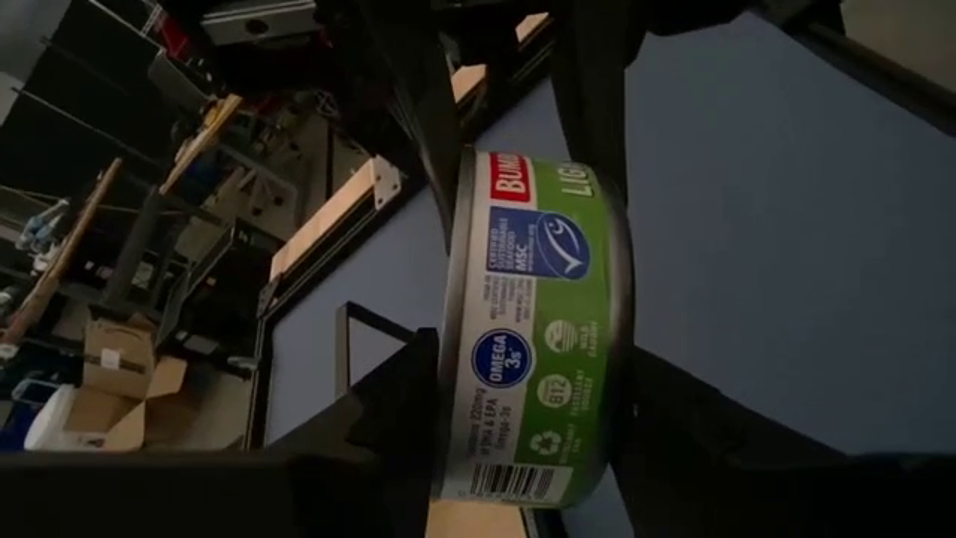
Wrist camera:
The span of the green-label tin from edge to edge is 3.6 centimeters.
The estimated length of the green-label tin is 7.3 centimeters.
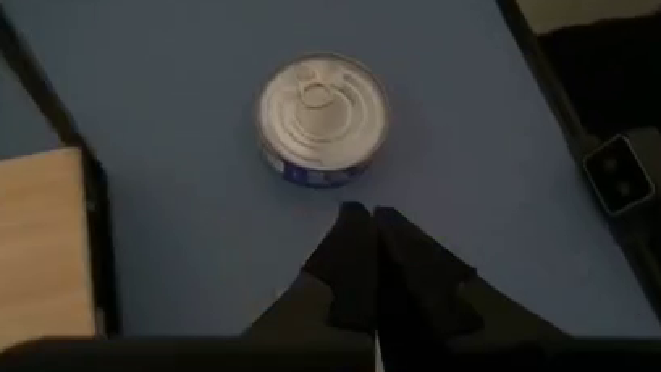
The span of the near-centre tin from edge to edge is 8.2 centimeters.
